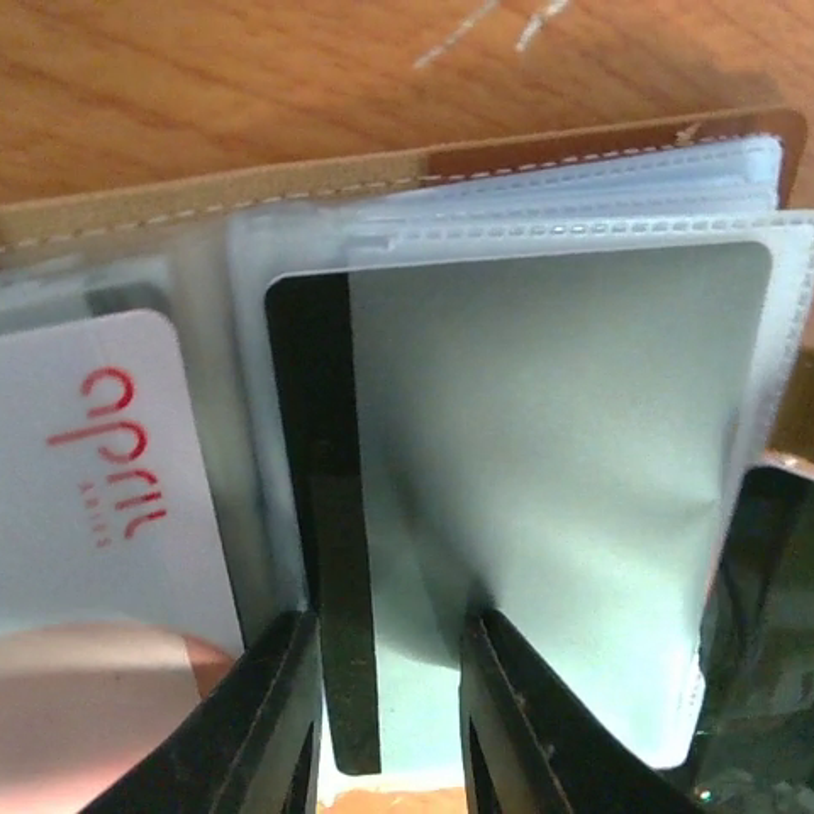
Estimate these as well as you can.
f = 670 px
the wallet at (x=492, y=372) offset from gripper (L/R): Right by 1.1 centimeters
